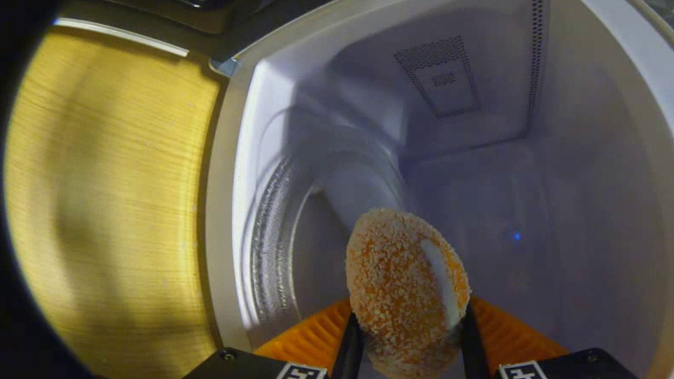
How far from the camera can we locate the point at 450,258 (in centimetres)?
11.1

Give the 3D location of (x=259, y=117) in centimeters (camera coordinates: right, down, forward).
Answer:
(-4.5, -4.4, 14.4)

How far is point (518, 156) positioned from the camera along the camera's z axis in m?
0.295

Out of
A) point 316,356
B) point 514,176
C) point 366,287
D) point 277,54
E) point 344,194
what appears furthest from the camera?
point 514,176

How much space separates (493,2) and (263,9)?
119 millimetres

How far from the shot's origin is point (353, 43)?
13.5 cm

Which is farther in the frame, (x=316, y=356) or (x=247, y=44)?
(x=247, y=44)

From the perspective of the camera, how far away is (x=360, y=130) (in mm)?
225

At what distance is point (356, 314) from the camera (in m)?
0.115

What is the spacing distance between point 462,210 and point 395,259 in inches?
11.48

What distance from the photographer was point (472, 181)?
34.8 centimetres

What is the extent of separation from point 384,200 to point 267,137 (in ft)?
0.447

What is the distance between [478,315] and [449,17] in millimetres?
172

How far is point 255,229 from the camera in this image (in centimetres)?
13.3

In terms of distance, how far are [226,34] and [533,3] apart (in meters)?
0.169

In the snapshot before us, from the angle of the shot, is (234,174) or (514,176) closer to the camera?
(234,174)

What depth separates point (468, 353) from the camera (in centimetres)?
8.0

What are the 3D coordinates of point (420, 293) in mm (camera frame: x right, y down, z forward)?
(33, 50, 102)

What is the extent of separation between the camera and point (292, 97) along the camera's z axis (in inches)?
6.41

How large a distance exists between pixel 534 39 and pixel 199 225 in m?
0.243

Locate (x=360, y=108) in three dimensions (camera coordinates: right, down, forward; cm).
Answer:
(1.6, -7.4, 21.1)

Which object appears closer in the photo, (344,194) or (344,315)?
(344,315)

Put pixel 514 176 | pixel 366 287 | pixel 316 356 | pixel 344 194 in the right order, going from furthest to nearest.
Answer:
pixel 514 176, pixel 344 194, pixel 366 287, pixel 316 356
